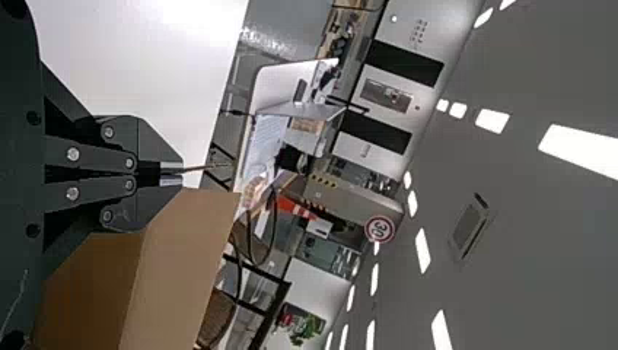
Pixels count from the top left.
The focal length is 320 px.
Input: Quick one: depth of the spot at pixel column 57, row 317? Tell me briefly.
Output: The spot at pixel column 57, row 317 appears at a camera distance of 9.4 inches.
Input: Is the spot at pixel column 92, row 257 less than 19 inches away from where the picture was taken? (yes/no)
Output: yes
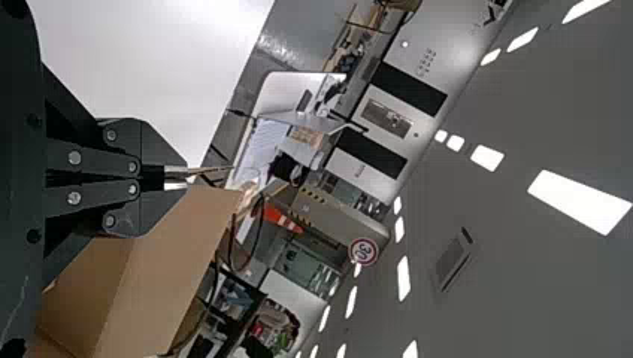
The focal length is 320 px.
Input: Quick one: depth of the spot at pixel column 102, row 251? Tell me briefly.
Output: The spot at pixel column 102, row 251 appears at a camera distance of 12.9 inches.
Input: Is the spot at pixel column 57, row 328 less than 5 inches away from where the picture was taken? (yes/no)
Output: no
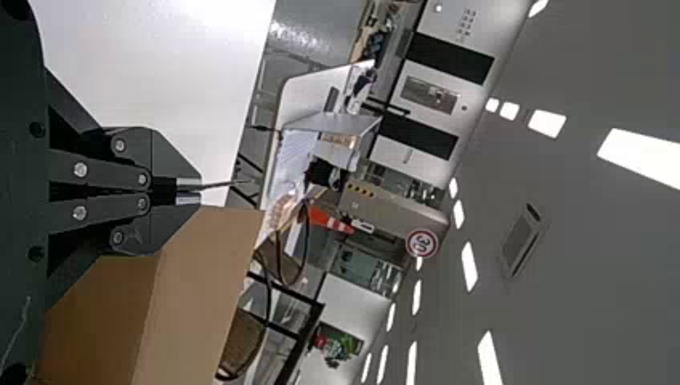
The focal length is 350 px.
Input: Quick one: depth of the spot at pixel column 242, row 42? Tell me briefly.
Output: The spot at pixel column 242, row 42 appears at a camera distance of 18.4 inches.
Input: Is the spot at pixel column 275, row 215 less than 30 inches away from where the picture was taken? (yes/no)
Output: no
